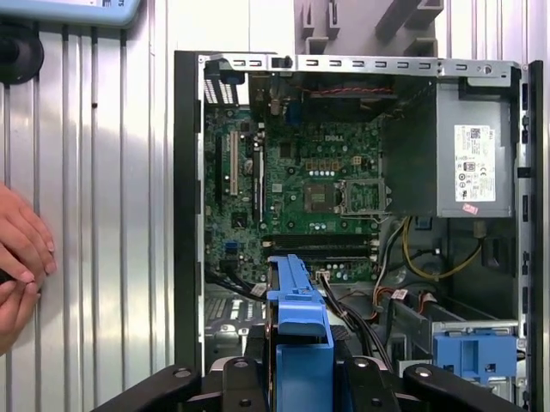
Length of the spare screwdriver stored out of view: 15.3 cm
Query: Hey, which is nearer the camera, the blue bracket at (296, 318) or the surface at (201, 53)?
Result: blue bracket at (296, 318)
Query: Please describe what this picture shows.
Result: A black gripper holds a blue part over an opened desktop computer case on a ridged metal surface, with a person's hands visible at the left edge.
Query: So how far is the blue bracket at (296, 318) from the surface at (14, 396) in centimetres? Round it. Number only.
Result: 55
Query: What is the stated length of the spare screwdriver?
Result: The stated length of the spare screwdriver is 15.3 cm.
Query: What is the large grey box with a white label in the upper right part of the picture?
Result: A power supply unit
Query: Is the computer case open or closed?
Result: Open
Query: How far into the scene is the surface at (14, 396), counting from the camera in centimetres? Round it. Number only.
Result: 47
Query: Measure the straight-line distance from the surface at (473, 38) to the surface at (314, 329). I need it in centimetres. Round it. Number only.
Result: 57
